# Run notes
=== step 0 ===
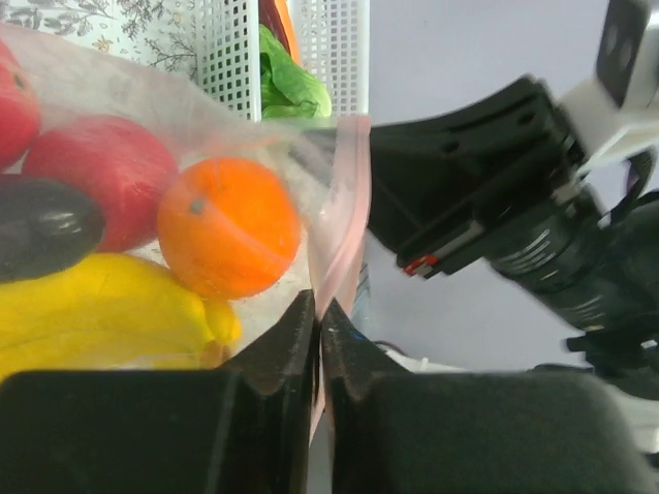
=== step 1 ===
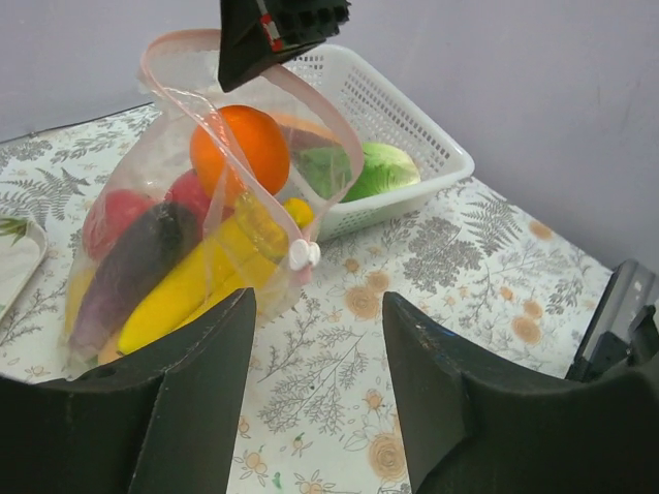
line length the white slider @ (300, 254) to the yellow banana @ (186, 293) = 12.2 cm
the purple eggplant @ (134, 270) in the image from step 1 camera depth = 29.1 cm
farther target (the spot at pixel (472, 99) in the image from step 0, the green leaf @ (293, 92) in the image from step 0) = The spot at pixel (472, 99) in the image from step 0
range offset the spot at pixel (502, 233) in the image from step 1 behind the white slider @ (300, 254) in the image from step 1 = 43.6 cm
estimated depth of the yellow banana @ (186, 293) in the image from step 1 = 28.4 cm
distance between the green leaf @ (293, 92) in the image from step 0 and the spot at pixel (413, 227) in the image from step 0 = 25.2 cm
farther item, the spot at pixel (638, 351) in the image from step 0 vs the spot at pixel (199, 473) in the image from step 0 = The spot at pixel (638, 351) in the image from step 0
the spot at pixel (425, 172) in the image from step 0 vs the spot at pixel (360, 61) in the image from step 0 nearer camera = The spot at pixel (425, 172) in the image from step 0
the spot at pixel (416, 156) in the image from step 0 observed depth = 19.1 cm
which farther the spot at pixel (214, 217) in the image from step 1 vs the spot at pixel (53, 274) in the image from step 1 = The spot at pixel (53, 274) in the image from step 1
